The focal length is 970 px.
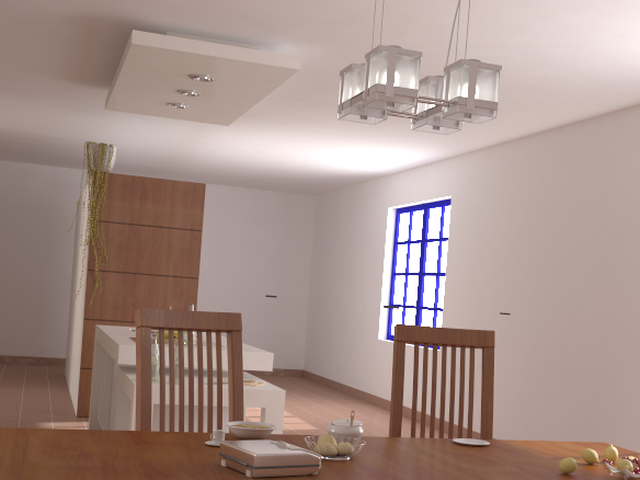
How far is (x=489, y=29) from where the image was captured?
480cm

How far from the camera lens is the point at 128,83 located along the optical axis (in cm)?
624

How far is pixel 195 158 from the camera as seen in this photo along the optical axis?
34.8ft

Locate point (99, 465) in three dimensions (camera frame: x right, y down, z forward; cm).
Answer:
(-47, 48, 207)

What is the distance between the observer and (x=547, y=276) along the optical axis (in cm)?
705

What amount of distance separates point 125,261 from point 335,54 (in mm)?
3274

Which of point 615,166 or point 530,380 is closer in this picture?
point 615,166

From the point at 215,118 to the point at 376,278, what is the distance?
3.99 metres

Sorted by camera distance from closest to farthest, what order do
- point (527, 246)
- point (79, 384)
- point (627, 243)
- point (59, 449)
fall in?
point (59, 449) < point (627, 243) < point (527, 246) < point (79, 384)

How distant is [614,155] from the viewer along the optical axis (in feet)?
20.9

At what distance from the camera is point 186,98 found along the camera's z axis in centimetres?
653

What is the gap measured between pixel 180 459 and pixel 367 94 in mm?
932

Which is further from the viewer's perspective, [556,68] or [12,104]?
[12,104]

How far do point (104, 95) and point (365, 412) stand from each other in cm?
407

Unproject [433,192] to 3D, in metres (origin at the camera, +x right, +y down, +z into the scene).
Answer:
(1.09, -0.46, 9.36)

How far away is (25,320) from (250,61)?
26.3 feet

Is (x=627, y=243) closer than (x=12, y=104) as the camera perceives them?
Yes

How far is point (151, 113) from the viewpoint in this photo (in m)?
7.24

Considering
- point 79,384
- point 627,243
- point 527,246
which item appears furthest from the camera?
point 79,384

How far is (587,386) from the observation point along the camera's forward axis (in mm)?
6367

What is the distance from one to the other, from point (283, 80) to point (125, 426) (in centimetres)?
218

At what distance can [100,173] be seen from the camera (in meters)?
8.08

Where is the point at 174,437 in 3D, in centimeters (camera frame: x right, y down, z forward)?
(-37, 51, 251)
